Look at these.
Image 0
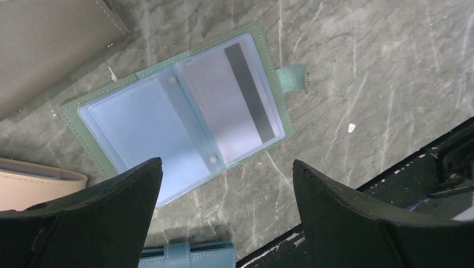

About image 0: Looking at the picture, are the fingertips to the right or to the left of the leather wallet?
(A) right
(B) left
A
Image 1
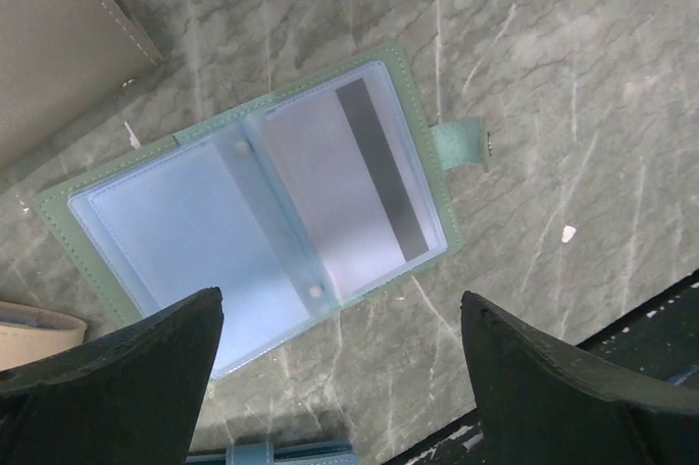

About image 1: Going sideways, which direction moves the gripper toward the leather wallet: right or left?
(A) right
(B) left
B
